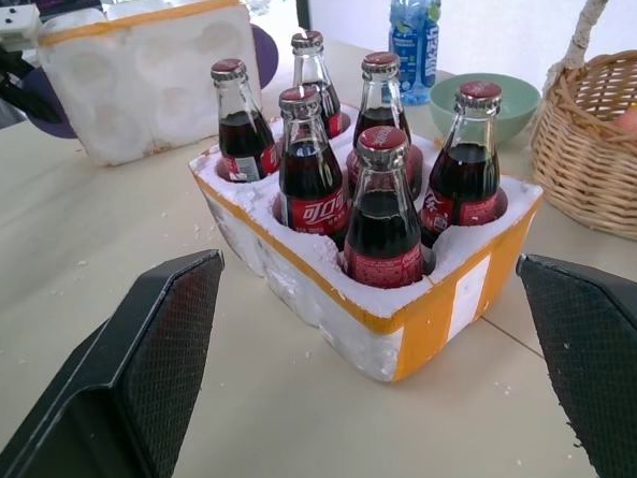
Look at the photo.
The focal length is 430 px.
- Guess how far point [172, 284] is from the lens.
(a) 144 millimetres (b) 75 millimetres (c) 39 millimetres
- (b)
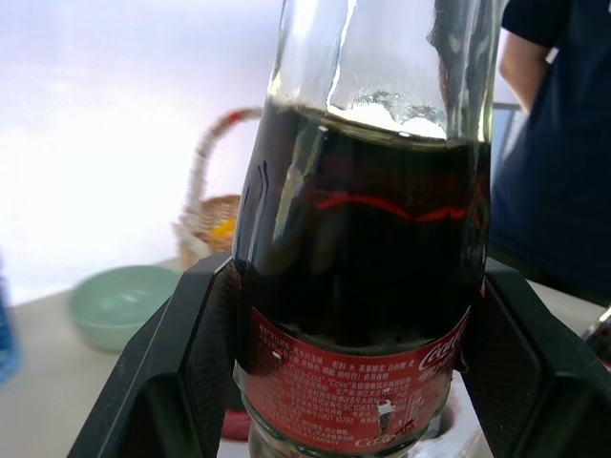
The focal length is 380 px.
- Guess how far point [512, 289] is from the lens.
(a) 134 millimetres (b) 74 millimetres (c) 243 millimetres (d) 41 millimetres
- (b)
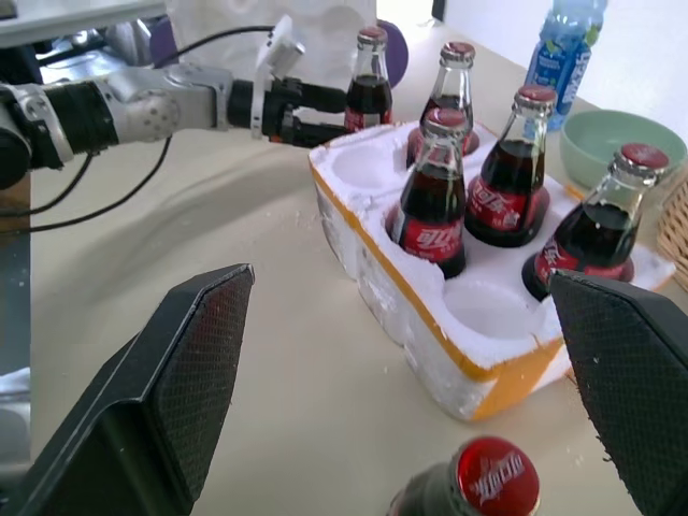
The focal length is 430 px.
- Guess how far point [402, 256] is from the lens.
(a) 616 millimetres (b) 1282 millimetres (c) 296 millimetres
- (c)
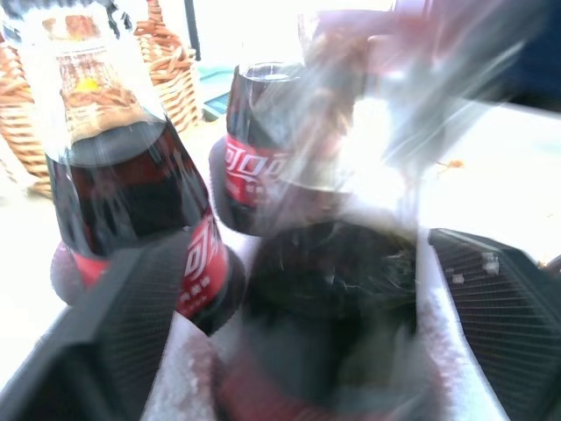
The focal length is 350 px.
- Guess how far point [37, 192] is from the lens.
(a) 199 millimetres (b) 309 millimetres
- (b)
